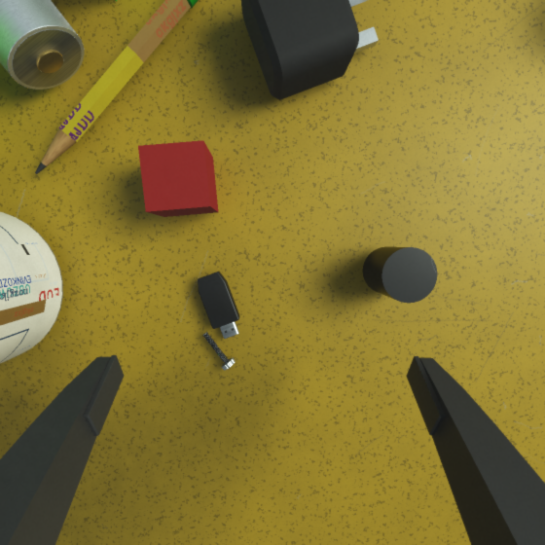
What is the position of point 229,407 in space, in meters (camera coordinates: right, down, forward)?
(-0.023, 0.071, 0.178)

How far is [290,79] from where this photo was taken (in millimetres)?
143

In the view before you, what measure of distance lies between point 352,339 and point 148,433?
0.387 ft

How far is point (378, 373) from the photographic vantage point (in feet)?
0.588

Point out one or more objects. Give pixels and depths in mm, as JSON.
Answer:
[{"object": "charger", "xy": [304, 41], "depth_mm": 133}, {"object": "pencil", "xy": [116, 78], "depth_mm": 155}, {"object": "battery", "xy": [38, 44], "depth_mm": 137}, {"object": "cube", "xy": [178, 178], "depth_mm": 142}, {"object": "bolt", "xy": [219, 352], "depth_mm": 171}, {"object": "cylinder", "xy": [400, 272], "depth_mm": 146}]

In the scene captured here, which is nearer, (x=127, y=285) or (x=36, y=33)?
(x=36, y=33)

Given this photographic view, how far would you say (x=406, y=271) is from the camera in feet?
0.480

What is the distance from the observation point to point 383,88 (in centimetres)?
16.7

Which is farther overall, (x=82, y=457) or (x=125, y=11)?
(x=125, y=11)

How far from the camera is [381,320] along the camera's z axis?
177mm

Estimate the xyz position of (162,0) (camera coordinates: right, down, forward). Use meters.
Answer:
(-0.052, -0.129, 0.161)

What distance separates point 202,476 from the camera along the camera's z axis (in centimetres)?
18.1

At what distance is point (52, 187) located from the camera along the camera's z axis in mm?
167

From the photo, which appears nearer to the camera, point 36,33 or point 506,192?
point 36,33

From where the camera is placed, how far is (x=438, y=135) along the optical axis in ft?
0.558

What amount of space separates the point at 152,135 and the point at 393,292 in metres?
0.135

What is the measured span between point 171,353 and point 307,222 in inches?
3.80

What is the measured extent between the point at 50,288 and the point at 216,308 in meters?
0.076
